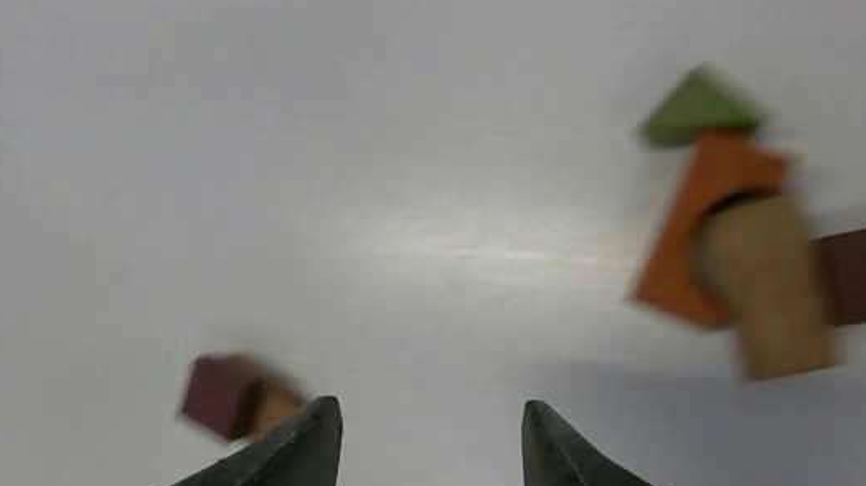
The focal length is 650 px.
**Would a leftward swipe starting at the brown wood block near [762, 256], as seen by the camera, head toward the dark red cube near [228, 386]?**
yes

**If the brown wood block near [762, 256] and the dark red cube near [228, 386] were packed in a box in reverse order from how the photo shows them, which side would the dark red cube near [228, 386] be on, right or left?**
right

